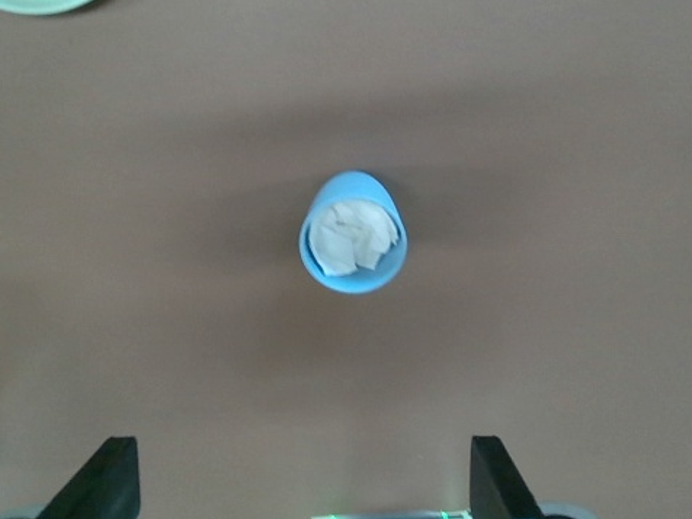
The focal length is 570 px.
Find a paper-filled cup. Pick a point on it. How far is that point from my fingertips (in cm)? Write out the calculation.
Where the fingertips would meet: at (306, 449), depth: about 16.4 cm
Paper-filled cup: at (352, 199), depth: about 43.1 cm
Ahead = object depth - fingertip depth = 43.1 - 16.4 = 26.7 cm
Right of the fingertips: about 1.8 cm
Down from the fingertips: about -9.0 cm
Straight-line distance = sqrt(ahead^2 + right^2 + down^2) = sqrt(26.7^2 + 1.8^2 + (-9.0)^2) = 28.2 cm
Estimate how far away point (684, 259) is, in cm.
53.0
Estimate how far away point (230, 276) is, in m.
0.544
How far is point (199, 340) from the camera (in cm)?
57.4
